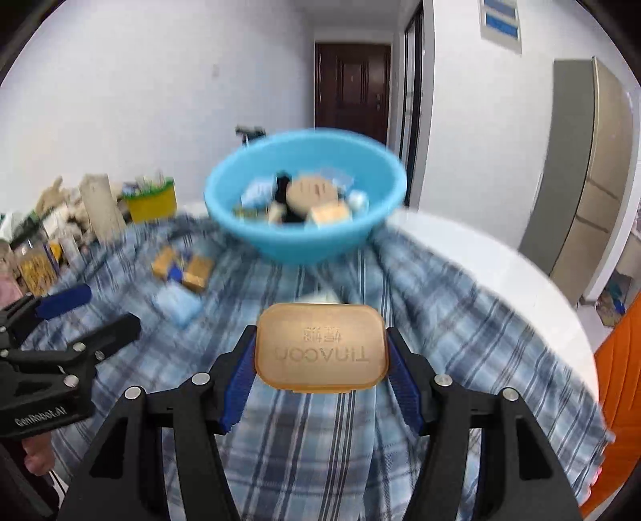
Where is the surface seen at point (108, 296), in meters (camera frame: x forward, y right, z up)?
(0.278, -0.330, -0.044)

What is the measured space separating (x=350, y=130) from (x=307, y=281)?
13.350 ft

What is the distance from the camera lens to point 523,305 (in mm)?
303

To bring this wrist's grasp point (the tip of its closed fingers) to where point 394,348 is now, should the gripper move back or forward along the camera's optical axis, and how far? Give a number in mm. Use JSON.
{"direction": "back", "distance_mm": 32}

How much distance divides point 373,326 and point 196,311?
9.49 inches

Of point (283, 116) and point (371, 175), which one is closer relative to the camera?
point (371, 175)

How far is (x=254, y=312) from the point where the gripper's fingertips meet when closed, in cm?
19.1

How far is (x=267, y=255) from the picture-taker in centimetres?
37.8

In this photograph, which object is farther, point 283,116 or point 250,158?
point 283,116

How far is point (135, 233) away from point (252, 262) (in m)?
0.30

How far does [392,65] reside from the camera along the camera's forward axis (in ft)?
8.88

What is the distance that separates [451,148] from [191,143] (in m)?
1.52

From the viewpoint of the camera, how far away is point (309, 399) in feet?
0.69

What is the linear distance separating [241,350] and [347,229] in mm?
196

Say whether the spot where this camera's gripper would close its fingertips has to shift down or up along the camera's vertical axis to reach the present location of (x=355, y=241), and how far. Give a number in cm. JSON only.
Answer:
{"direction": "up", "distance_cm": 7.5}

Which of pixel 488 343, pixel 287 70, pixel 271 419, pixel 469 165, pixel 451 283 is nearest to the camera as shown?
pixel 271 419

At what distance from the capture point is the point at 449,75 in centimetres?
96.7

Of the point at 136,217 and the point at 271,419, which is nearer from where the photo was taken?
the point at 271,419

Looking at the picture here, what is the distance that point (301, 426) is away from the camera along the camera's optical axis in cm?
18.8

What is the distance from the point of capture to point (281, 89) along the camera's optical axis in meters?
2.04

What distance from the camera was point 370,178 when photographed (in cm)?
40.6

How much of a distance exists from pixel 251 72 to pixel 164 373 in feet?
6.63

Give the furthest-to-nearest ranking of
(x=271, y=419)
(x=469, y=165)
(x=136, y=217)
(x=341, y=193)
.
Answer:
1. (x=469, y=165)
2. (x=136, y=217)
3. (x=341, y=193)
4. (x=271, y=419)

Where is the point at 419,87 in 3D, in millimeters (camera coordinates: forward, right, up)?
(1756, 969, 1747)

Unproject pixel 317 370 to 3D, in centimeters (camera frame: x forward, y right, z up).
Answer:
(10.0, -0.1, -4.4)

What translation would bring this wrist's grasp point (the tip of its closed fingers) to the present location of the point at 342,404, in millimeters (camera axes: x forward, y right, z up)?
(76, 20, -91)

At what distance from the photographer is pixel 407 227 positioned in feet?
1.61
